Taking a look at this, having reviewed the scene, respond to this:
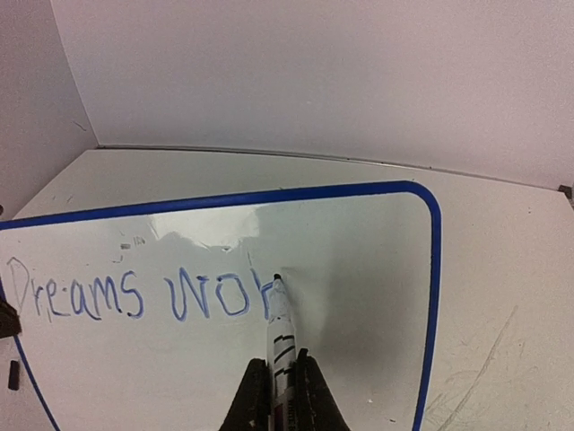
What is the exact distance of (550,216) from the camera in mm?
365

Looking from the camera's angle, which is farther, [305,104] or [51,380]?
[305,104]

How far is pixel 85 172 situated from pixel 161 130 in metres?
0.208

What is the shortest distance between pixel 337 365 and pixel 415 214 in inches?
3.67

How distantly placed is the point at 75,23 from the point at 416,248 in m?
0.818

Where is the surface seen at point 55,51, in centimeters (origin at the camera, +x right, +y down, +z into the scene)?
(-57.0, -41.3, 56.4)

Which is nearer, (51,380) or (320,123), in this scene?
(51,380)

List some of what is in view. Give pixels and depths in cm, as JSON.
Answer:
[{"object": "marker", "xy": [282, 328], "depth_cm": 10.9}]

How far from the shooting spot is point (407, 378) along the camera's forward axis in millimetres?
161

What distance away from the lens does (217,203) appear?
0.147 metres

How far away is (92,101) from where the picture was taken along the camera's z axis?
67.8 cm

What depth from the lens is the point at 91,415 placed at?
0.173 m

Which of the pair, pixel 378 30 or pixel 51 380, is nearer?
pixel 51 380

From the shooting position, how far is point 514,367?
224mm

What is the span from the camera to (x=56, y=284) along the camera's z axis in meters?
0.155

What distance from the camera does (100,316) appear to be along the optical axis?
157 mm

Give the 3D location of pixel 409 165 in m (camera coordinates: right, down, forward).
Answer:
(0.231, -0.087, 0.515)

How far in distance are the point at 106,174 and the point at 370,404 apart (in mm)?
649
